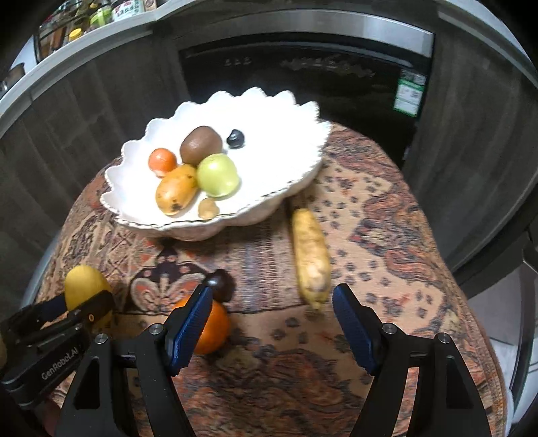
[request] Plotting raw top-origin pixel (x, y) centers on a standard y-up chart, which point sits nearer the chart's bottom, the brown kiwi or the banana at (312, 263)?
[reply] The brown kiwi
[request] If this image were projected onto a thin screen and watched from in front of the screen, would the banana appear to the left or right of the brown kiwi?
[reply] Right
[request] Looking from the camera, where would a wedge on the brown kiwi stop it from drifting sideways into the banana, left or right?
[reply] Right
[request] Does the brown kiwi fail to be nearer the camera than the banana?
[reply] Yes
